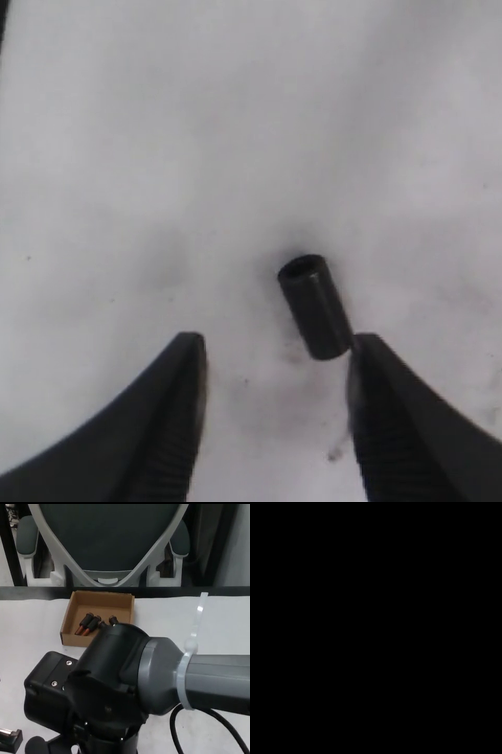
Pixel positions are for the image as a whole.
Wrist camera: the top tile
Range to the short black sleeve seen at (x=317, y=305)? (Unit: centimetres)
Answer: About 16.4 centimetres
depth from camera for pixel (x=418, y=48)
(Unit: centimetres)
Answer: About 15.6 centimetres
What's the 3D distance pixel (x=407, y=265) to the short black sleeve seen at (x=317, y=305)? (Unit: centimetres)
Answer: About 4.5 centimetres
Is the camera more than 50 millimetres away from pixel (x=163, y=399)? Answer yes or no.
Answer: Yes
